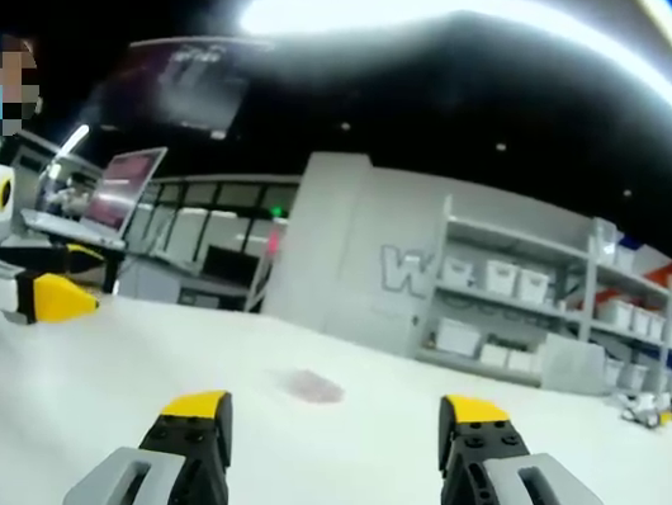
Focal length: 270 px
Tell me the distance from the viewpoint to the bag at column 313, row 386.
It's about 14.6in away.

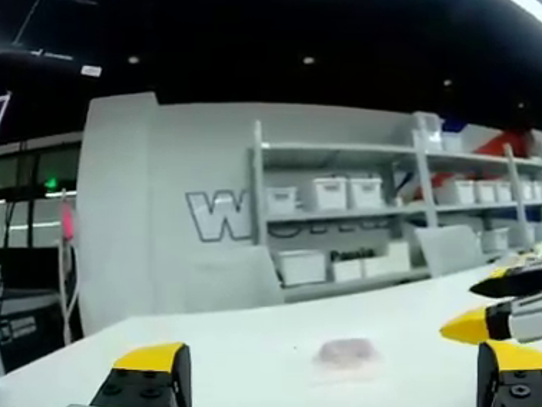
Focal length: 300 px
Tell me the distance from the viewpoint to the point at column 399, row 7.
It's about 80.6in away.

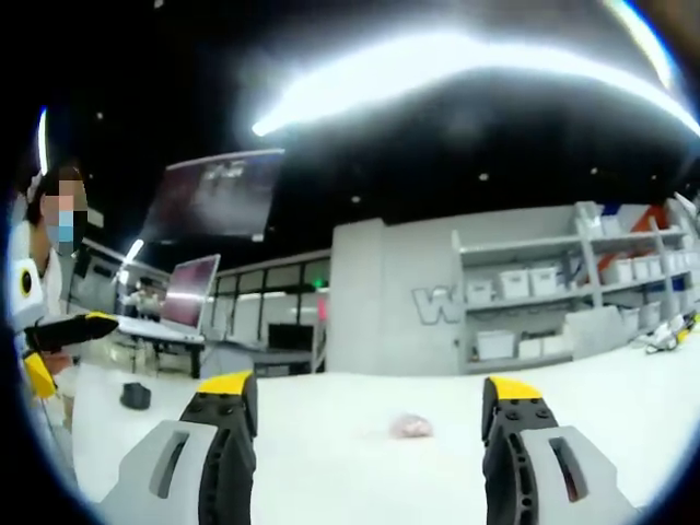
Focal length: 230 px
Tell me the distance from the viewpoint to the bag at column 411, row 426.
It's about 12.5in away.

